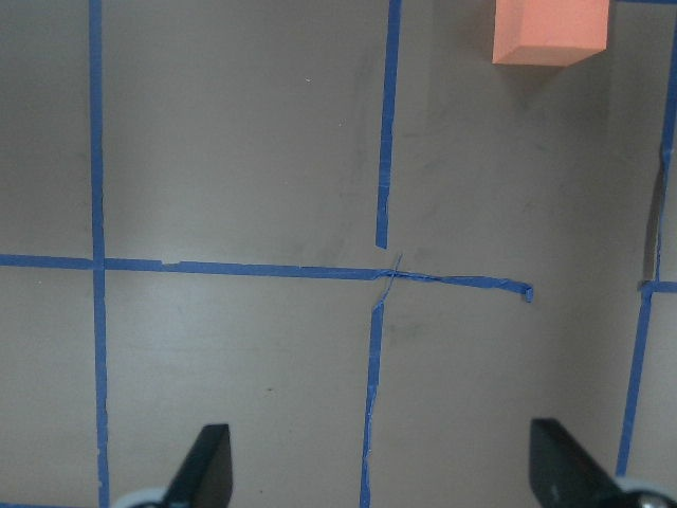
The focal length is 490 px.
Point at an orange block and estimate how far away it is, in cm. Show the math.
Pixel: (540, 32)
Edge pixels: (495, 33), (606, 33)
Span in the image = 606 − 495 = 111 px
Real span ≈ 8.1 cm
Depth = focal length × real span ÷ span in the image = 490 × 8.1 ÷ 111 = 35.8 cm
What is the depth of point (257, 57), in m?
0.403
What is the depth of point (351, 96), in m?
0.409
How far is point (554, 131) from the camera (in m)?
0.415
